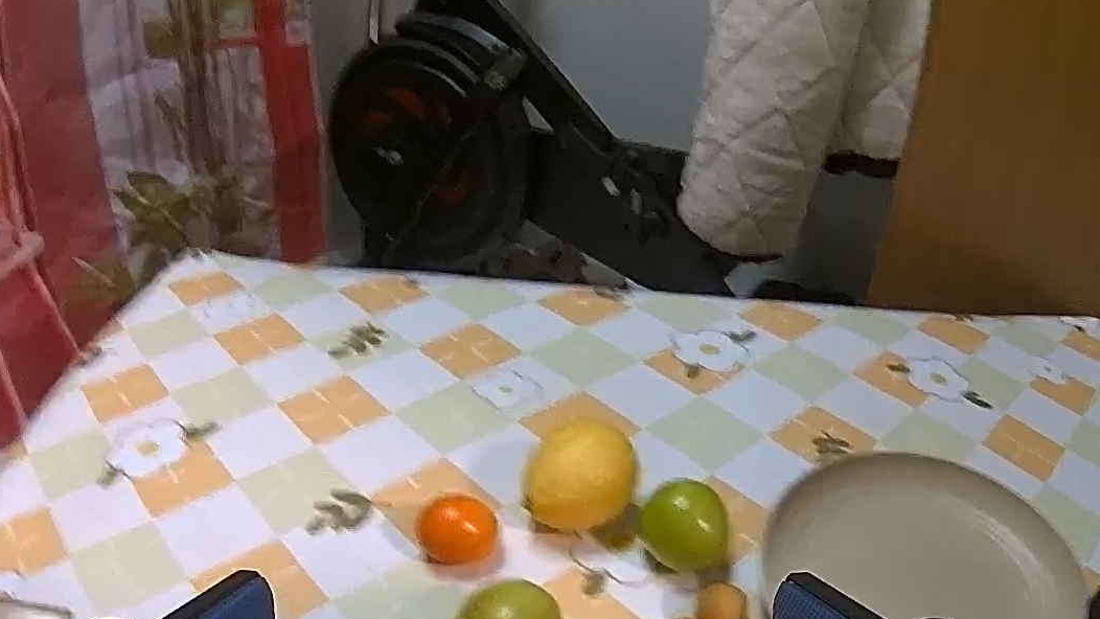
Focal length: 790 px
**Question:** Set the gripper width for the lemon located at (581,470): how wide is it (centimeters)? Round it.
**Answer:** about 6 centimeters

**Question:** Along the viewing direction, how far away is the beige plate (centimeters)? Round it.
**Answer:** about 40 centimeters

